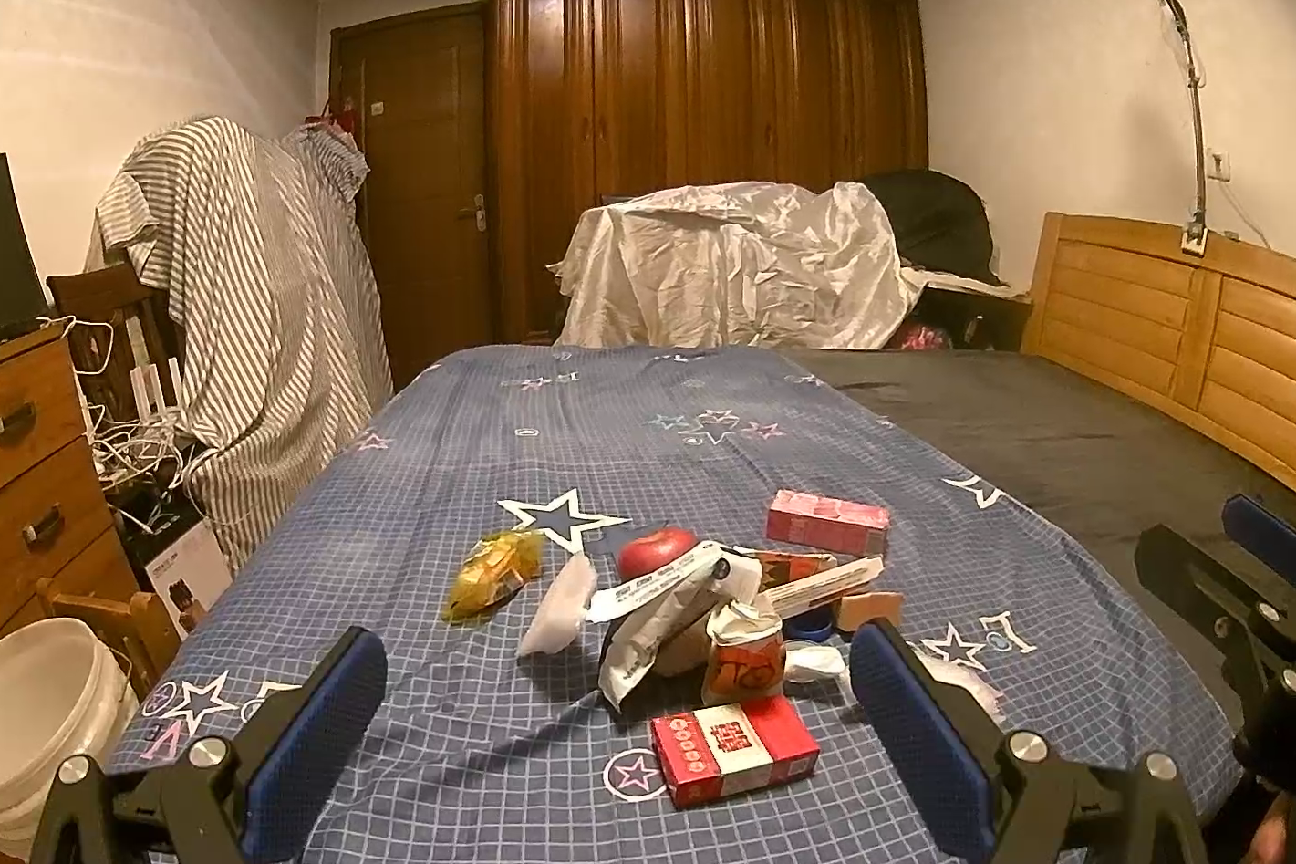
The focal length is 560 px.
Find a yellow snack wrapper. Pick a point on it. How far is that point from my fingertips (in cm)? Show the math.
Where the fingertips would meet: at (620, 628), depth ≈ 13.1 cm
Yellow snack wrapper: at (502, 564), depth ≈ 45.4 cm
Forward = object depth − fingertip depth = 45.4 − 13.1 = 32.3 cm
Right of the fingertips ≈ -9.8 cm
Down from the fingertips ≈ 3.3 cm
Straight-line distance = √(forward² + right² + down²) = √(32.3² + (-9.8)² + 3.3²) = 33.9 cm
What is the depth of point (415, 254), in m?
2.430
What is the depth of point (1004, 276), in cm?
165.3
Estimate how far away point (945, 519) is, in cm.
59.5
